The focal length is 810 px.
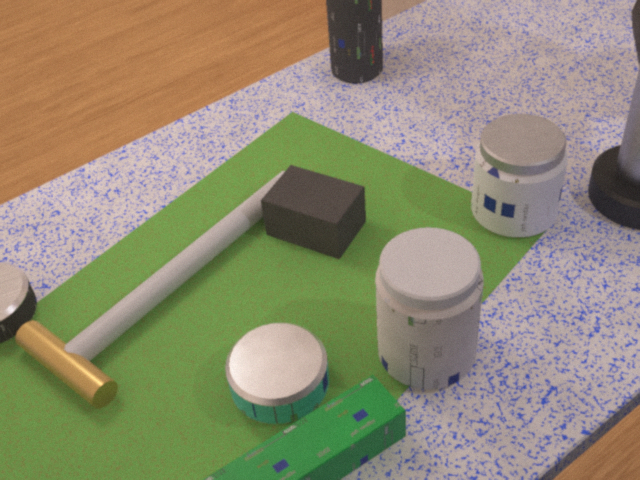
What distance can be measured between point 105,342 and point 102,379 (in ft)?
0.165

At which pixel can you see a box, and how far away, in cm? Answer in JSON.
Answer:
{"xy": [314, 211], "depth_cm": 77.7}

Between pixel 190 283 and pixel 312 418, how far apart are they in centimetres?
22.4

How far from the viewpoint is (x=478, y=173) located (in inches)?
30.60

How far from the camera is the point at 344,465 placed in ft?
2.031

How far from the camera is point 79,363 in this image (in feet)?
2.284

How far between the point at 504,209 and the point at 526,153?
60mm

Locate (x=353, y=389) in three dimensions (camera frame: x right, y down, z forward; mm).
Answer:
(26, 118, 642)

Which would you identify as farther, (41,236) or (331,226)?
(41,236)

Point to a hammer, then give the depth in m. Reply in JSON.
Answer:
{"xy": [132, 309], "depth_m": 0.741}

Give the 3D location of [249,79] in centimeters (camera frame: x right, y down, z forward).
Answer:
(-21.6, -49.2, 249.1)

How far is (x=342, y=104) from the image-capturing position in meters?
0.983

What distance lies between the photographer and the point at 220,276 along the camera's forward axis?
31.22 inches

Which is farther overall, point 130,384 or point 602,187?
point 602,187

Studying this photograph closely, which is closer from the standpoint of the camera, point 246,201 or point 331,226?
point 331,226

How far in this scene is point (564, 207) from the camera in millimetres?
828

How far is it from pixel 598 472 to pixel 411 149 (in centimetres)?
88.3

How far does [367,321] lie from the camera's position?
0.740 m

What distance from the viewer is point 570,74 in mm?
993
